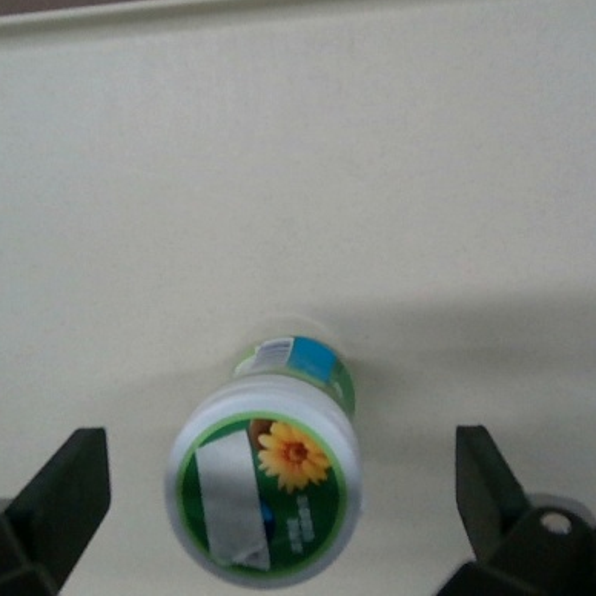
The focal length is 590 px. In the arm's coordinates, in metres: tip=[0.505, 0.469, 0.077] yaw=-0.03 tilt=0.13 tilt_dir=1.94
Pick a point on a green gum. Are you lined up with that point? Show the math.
Green gum: at (264, 480)
Going straight down, the gripper lands at: (284, 431)
Gap right in the image ~ -0.006 m
Gap up in the image ~ -0.013 m
Image right, in the arm's axes = (cos(yaw), sin(yaw)) = (cos(-0.03), sin(-0.03)) = (1.000, -0.030)
Image up, in the arm's axes = (-sin(yaw), cos(yaw)) = (0.030, 1.000)
Move = gap right * image right + gap up * image up = -0.006 * (1.000, -0.030) + (-0.013) * (0.030, 1.000) = (-0.006, -0.013) m
Goal = tip + move = (0.505, 0.469) + (-0.006, -0.013) = (0.499, 0.456) m
Distance to move = sqrt((-0.006)**2 + (-0.013)**2) = 0.014 m
Lined up (within 0.02 m)? 0.014 < 0.02, so yes
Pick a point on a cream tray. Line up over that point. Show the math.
Cream tray: at (284, 166)
Going straight down, the gripper lands at: (284, 431)
Gap right in the image ~ -0.008 m
Gap up in the image ~ 0.077 m
Image right, in the arm's axes = (cos(yaw), sin(yaw)) = (cos(-0.03), sin(-0.03)) = (1.000, -0.030)
Image up, in the arm's axes = (-sin(yaw), cos(yaw)) = (0.030, 1.000)
Move = gap right * image right + gap up * image up = -0.008 * (1.000, -0.030) + 0.077 * (0.030, 1.000) = (-0.006, 0.077) m
Goal = tip + move = (0.505, 0.469) + (-0.006, 0.077) = (0.499, 0.546) m
Distance to move = sqrt((-0.006)**2 + 0.077**2) = 0.077 m
Lined up before moving (within 0.02 m)? 0.077 >= 0.02, so no
